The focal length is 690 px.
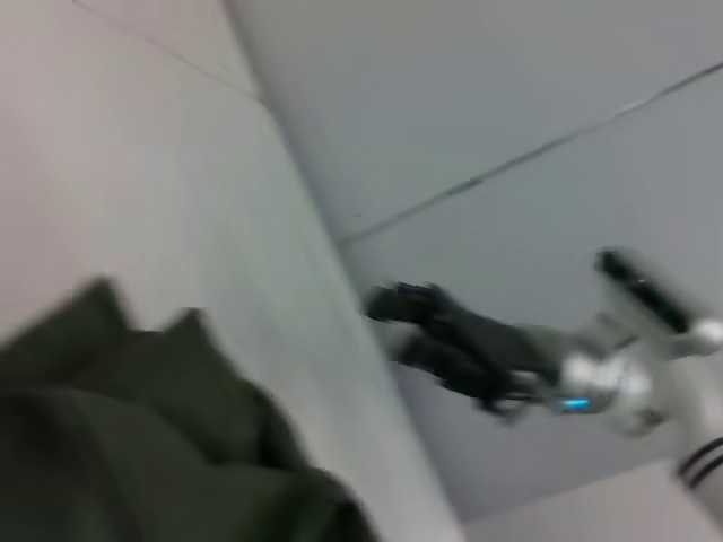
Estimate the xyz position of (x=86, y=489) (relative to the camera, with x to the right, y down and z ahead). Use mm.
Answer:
(-104, 83, 270)

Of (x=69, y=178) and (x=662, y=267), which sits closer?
(x=69, y=178)

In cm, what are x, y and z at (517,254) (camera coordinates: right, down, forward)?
(19.9, -2.5, 83.6)

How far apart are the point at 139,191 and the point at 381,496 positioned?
36.1 cm

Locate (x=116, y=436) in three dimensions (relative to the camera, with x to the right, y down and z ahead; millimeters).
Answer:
(-97, 66, 284)

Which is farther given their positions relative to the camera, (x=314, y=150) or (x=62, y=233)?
(x=314, y=150)

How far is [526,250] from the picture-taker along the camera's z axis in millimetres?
832

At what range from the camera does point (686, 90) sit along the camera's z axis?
772mm

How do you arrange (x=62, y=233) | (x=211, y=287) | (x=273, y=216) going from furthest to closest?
1. (x=273, y=216)
2. (x=211, y=287)
3. (x=62, y=233)

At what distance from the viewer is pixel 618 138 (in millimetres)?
795

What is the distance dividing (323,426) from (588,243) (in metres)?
0.405

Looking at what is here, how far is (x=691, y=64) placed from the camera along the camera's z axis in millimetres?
768

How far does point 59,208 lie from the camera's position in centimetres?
40.0

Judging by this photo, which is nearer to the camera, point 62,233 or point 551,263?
point 62,233

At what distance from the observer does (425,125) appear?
33.64 inches

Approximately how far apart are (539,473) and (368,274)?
1.061 feet

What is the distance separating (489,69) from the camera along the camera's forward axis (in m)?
0.828

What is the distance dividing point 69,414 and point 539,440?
0.682m

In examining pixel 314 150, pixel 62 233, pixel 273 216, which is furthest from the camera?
pixel 314 150

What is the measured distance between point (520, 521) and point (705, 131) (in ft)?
1.889

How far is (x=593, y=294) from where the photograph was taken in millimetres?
813

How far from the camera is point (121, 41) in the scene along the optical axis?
57.0cm

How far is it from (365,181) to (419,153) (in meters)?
0.078
